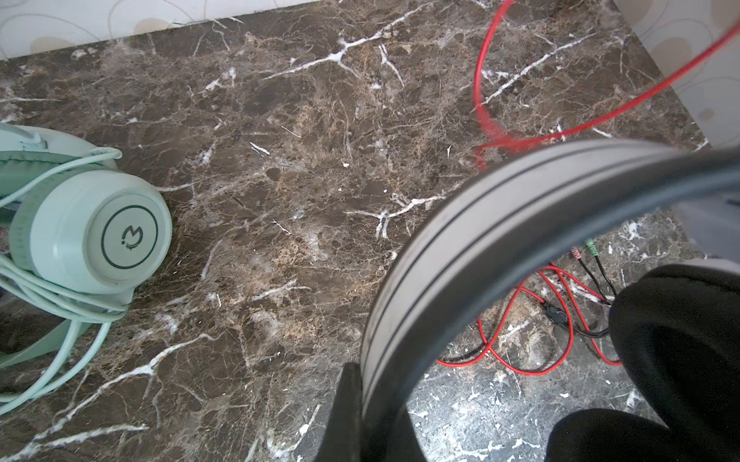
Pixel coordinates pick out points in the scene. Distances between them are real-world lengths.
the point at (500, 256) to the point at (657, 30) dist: 72 cm
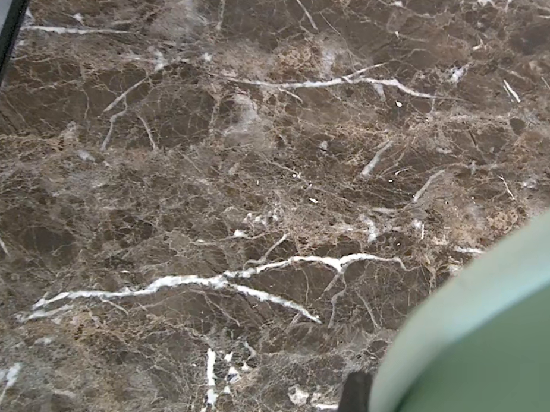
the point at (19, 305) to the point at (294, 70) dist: 29 cm
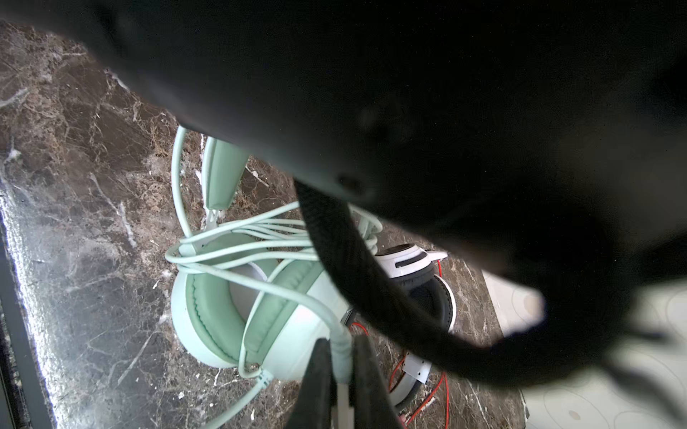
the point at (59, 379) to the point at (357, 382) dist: 30 cm
